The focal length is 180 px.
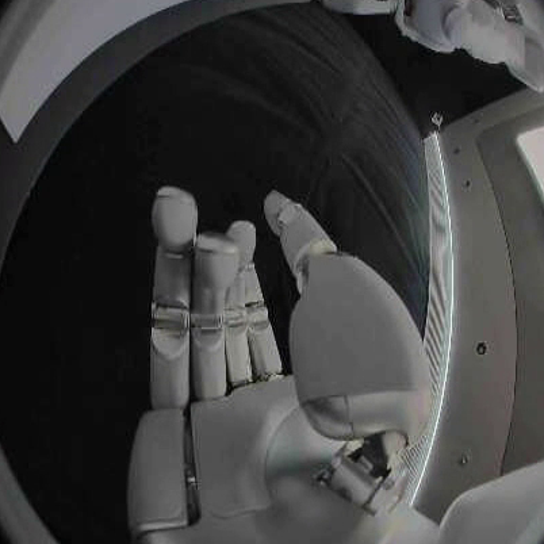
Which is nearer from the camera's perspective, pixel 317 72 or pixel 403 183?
pixel 317 72

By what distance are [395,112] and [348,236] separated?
1561 millimetres

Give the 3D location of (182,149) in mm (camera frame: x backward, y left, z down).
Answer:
(-522, 304, -326)

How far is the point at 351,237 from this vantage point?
2.809ft

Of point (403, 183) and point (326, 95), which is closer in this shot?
point (326, 95)

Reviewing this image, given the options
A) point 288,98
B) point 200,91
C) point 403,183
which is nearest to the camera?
point 200,91

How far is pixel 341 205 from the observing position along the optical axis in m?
0.84

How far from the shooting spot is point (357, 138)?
0.96 meters

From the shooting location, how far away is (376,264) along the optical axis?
942 millimetres

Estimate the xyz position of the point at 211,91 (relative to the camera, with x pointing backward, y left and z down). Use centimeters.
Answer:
(-57.3, 24.6, -57.1)

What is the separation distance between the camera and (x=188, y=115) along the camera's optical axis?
0.53 meters

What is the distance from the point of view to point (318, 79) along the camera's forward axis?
0.85 meters

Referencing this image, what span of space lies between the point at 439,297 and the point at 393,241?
841 mm

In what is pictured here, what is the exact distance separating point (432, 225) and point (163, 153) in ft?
7.47

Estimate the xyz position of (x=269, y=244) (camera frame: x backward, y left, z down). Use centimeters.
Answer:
(-62.2, 0.7, -7.6)

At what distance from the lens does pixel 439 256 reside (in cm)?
134.2

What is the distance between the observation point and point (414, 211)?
127.9cm

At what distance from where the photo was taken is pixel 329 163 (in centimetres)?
82.7

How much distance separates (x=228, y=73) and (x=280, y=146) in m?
0.36

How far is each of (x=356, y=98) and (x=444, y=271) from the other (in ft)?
4.84

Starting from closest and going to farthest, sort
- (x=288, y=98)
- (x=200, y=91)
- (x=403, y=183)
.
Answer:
(x=200, y=91), (x=288, y=98), (x=403, y=183)

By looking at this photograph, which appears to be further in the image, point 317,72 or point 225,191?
point 317,72

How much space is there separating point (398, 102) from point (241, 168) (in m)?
2.20
